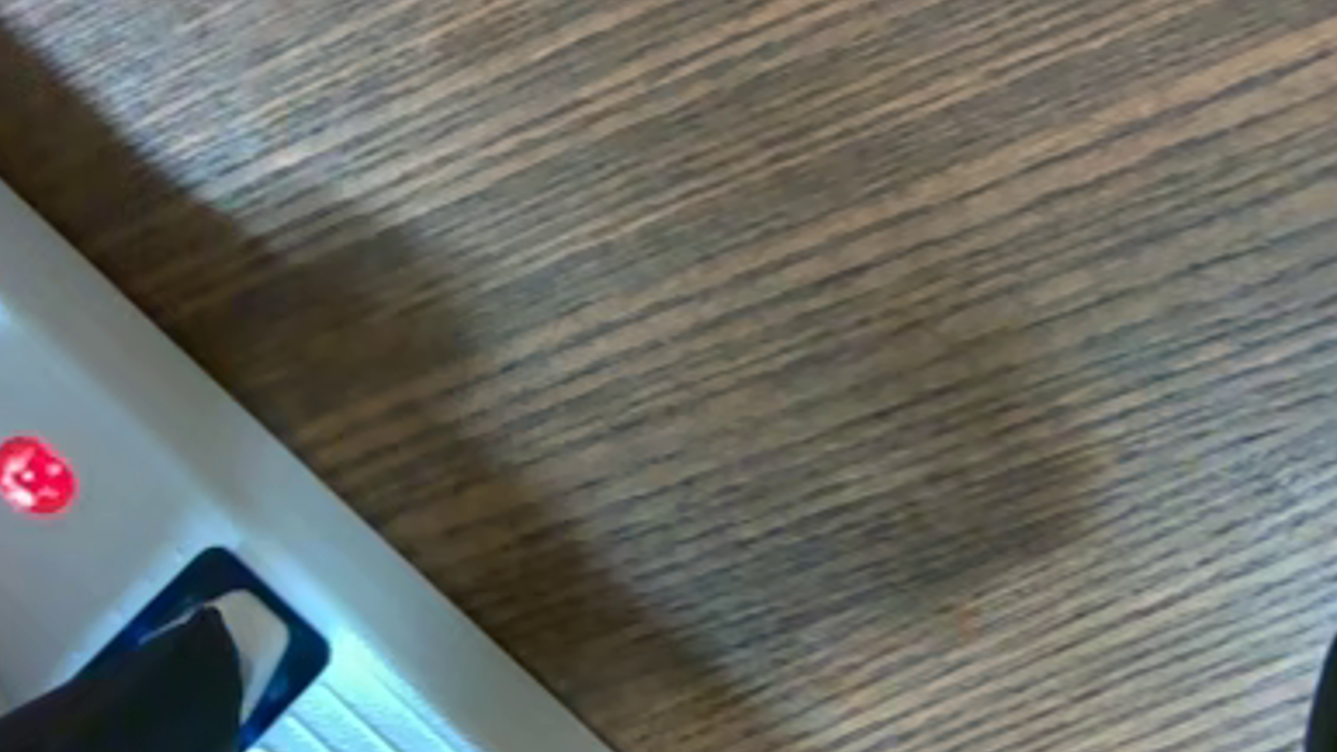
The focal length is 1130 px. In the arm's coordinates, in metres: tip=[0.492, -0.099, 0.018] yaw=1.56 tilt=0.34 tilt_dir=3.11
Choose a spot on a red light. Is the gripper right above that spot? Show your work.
Red light: at (36, 483)
Spot straight below the gripper: (773, 579)
Offset right in the image ≈ -0.066 m
Offset up in the image ≈ 0.014 m
Image right, in the arm's axes = (cos(yaw), sin(yaw)) = (cos(1.56), sin(1.56)) = (0.011, 1.000)
Image up, in the arm's axes = (-sin(yaw), cos(yaw)) = (-1.000, 0.011)
Move = offset right × image right + offset up × image up = -0.066 × (0.011, 1.000) + 0.014 × (-1.000, 0.011) = (-0.015, -0.066) m
Target = tip + move = (0.492, -0.099) + (-0.015, -0.066) = (0.477, -0.165) m
Length of the move = √((-0.015)² + (-0.066)²) = 0.068 m
Lined up (within 0.02 m)? 0.068 ≥ 0.02, so no
